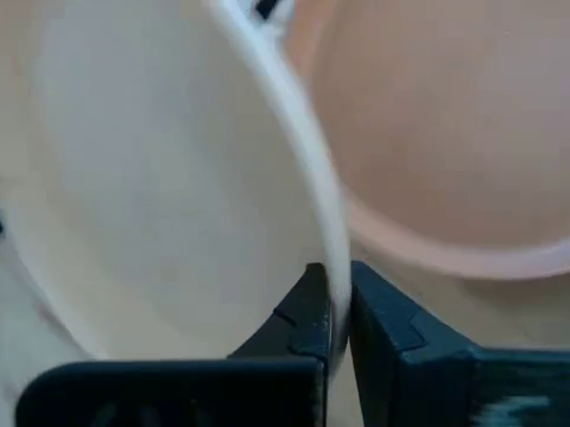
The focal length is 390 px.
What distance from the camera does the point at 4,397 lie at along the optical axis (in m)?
0.462

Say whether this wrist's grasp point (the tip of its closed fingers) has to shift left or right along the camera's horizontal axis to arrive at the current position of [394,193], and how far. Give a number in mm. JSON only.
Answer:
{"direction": "right", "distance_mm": 79}

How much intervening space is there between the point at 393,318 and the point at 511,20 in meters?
0.332

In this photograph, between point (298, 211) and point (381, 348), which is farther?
point (298, 211)

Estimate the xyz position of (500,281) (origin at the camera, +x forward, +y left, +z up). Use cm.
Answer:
(28.8, -16.6, -5.3)

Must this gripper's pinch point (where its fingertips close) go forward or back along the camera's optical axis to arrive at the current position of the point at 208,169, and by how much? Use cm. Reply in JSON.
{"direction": "forward", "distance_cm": 2.7}

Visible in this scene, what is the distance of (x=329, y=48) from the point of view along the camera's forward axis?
0.363 metres

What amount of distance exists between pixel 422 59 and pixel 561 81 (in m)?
0.108

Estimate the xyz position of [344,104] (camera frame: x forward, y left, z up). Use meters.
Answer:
(0.351, -0.055, 0.099)

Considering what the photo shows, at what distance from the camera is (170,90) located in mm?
131

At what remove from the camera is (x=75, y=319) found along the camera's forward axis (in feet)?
0.641

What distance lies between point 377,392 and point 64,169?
17.8 cm

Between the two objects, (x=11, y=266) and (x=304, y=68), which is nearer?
(x=304, y=68)

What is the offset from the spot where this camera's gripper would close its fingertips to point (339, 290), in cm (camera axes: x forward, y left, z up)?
(-2.1, 0.3, 0.1)

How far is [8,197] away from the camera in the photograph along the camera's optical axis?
18.8 centimetres

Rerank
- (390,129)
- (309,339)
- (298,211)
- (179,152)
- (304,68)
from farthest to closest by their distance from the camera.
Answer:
(304,68) → (390,129) → (179,152) → (298,211) → (309,339)

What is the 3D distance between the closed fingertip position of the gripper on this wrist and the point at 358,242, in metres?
0.228

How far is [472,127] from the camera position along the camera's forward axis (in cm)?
30.9

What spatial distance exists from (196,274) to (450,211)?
0.227 metres

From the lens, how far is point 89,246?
19.7cm

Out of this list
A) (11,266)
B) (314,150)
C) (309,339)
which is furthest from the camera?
(11,266)

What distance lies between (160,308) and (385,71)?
27.7 cm

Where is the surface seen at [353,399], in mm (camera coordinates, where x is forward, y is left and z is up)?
(318, -57, -156)

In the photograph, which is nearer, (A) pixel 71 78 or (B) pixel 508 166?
(A) pixel 71 78

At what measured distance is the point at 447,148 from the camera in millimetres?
314

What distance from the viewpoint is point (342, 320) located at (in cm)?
9.2
